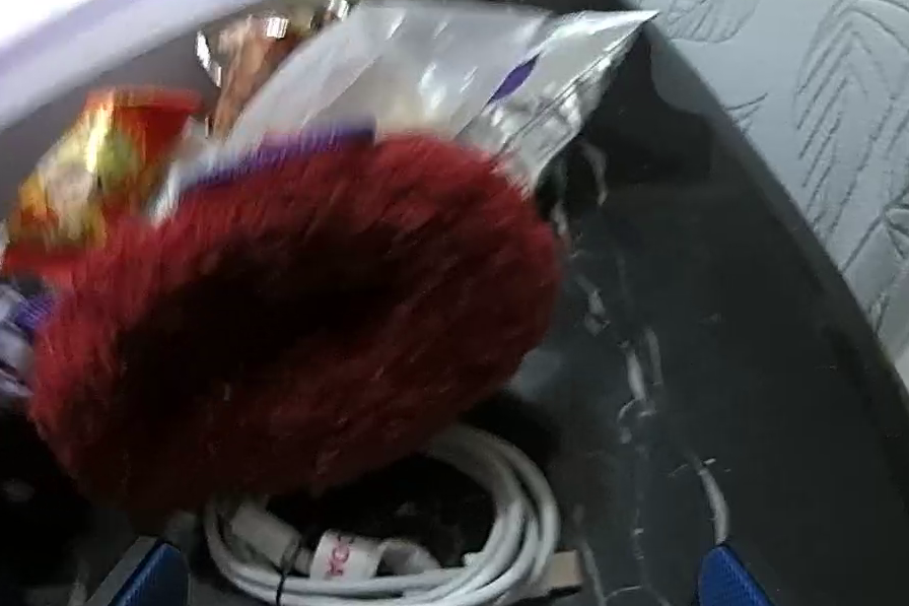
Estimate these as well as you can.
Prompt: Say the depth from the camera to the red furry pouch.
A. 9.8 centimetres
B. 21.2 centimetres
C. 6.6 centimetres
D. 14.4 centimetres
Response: A

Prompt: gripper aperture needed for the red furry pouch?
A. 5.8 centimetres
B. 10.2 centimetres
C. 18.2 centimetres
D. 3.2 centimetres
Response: A

